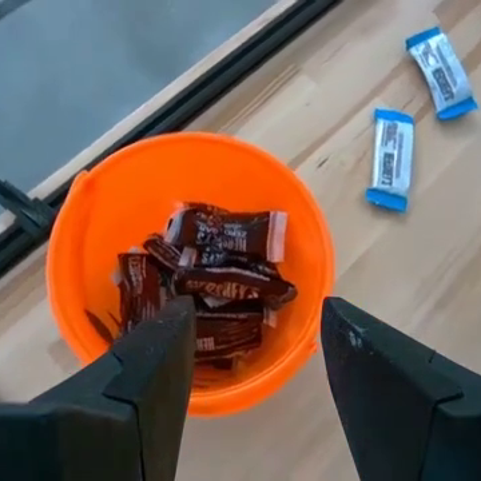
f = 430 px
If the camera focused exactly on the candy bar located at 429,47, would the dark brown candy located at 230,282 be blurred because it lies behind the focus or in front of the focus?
In front of the focus
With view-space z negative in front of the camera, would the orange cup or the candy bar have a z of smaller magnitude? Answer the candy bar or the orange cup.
The orange cup
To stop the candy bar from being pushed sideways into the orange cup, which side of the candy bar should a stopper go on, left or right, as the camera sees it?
Left
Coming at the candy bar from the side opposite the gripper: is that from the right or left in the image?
Right
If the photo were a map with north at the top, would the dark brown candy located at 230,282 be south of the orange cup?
Yes
